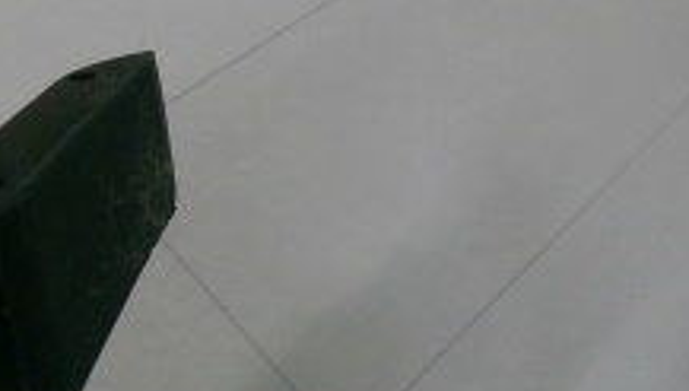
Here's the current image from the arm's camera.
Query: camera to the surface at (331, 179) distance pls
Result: approximately 166 millimetres
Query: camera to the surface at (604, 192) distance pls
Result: approximately 165 millimetres
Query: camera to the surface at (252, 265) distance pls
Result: approximately 155 millimetres
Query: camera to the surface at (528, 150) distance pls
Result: approximately 171 millimetres
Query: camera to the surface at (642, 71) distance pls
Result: approximately 185 millimetres
